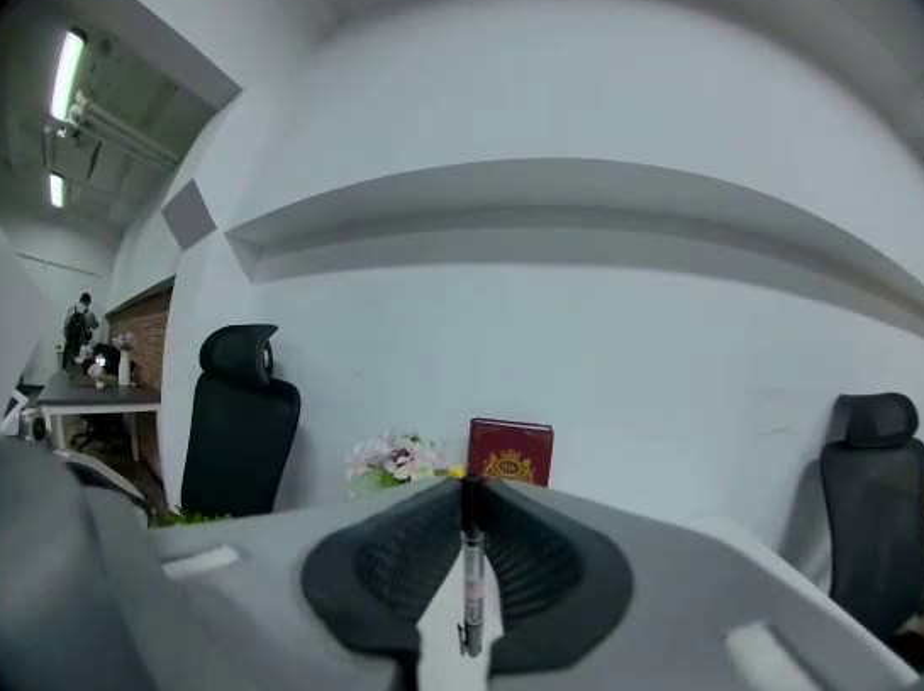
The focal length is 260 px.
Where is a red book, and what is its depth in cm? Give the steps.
Location: (504, 449)
Endpoints: (471, 447), (550, 455)
Size in pixels = √((550 − 471)² + (455 − 447)²) = 79 px
Actual size ≈ 14.8 cm
Distance from the camera = focal length × actual size ÷ size in pixels = 260 × 14.8 ÷ 79 = 48.7 cm
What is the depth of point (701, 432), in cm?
45.7
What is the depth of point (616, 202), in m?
0.499
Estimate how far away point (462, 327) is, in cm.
58.1
